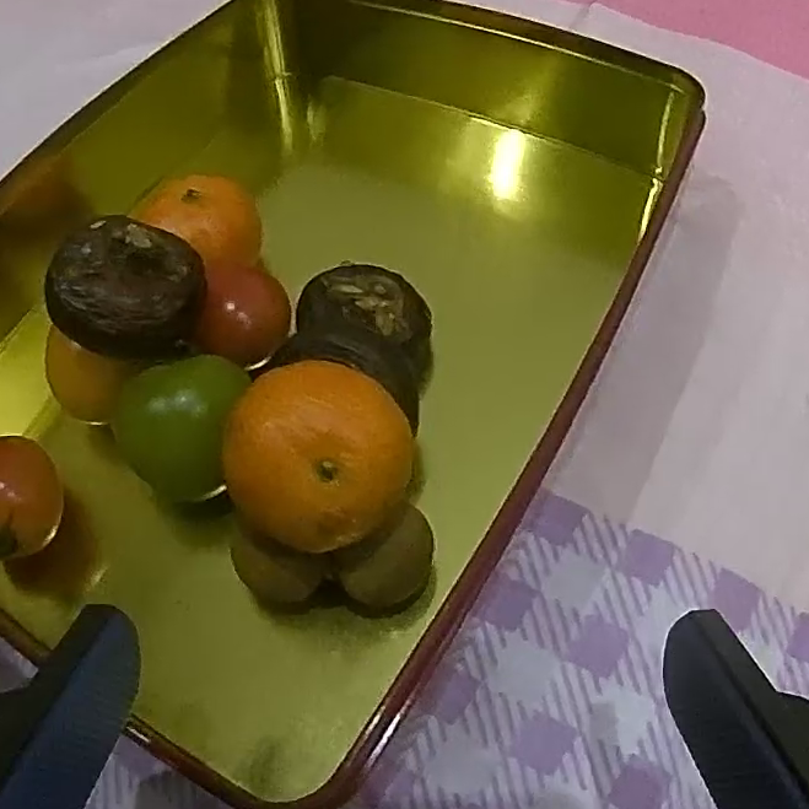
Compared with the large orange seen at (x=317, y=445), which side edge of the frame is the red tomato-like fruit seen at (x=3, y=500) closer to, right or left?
Left

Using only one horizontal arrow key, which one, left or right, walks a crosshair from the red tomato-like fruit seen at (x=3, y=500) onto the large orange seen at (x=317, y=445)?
Right

